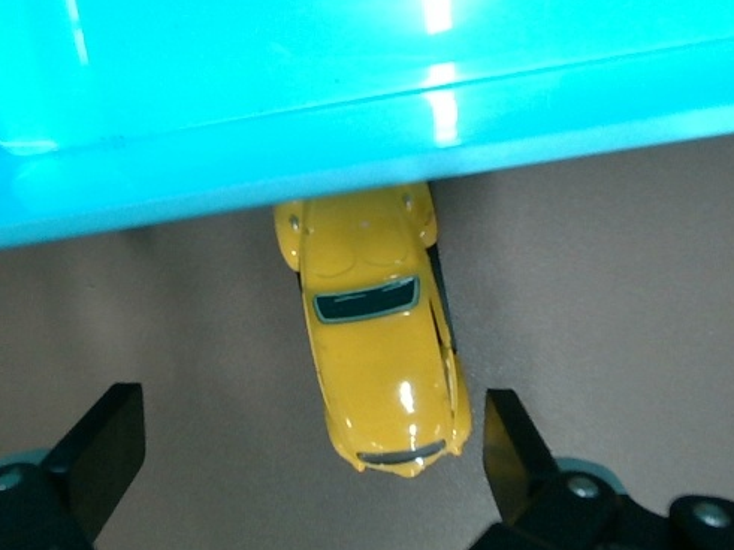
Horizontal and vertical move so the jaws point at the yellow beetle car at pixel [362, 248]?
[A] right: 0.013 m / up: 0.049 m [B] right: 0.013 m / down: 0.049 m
A
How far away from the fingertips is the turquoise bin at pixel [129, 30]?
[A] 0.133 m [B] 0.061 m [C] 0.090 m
A
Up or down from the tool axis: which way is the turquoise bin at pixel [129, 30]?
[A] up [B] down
A
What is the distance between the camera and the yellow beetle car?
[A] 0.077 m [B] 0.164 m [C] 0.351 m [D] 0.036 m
B
